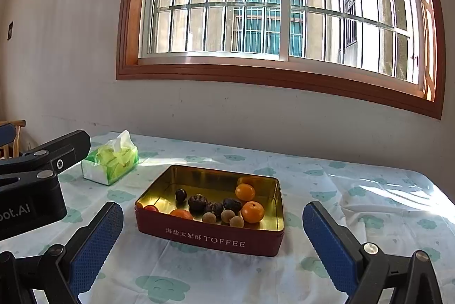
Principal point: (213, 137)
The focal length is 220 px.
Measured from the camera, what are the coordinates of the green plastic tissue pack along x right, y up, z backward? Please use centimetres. (-23.7, -4.4, -46.7)
